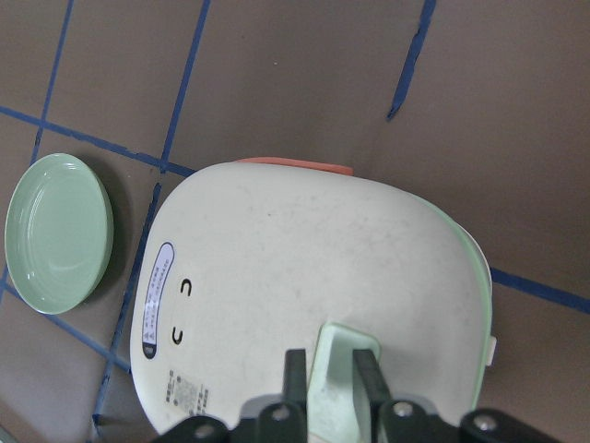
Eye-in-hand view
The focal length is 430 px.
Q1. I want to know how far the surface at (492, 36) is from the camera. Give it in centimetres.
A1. 33.5

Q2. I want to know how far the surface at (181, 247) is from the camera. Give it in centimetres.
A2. 24.3

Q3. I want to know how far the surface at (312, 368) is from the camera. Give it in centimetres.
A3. 19.0

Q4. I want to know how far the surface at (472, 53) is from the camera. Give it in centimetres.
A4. 34.1

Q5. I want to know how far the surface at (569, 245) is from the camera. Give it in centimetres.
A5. 30.5

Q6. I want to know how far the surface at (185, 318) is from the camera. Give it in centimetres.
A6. 23.1

